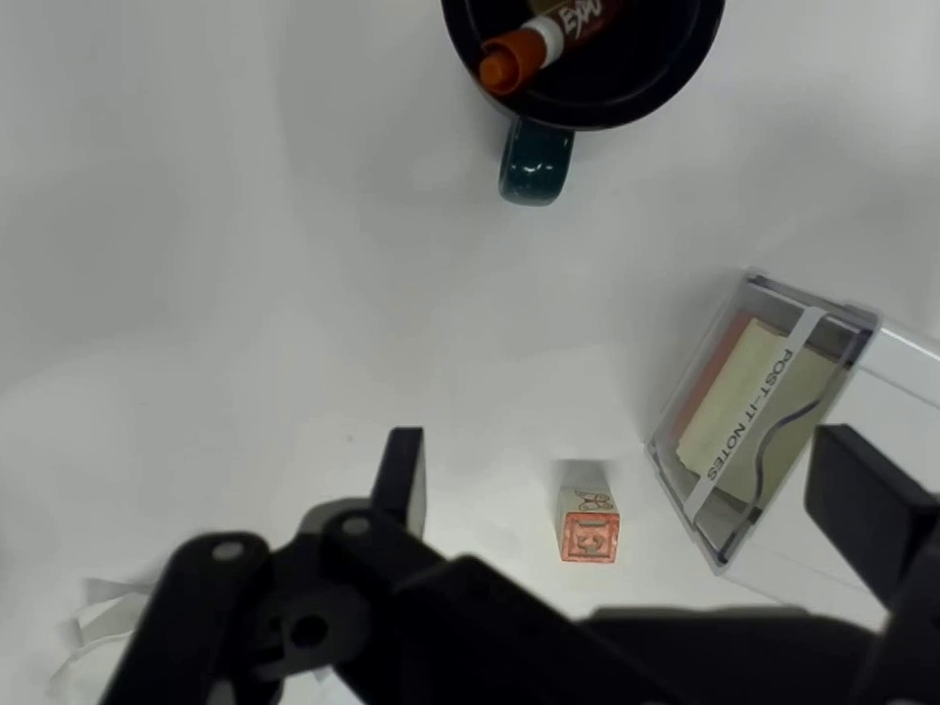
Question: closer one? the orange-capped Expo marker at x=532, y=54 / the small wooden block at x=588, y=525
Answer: the orange-capped Expo marker

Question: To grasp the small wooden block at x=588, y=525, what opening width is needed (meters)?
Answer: 0.033 meters

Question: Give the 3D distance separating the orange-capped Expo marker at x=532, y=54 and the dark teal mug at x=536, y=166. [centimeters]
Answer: 4.6 centimeters

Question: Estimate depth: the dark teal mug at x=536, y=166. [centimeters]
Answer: 29.0 centimeters

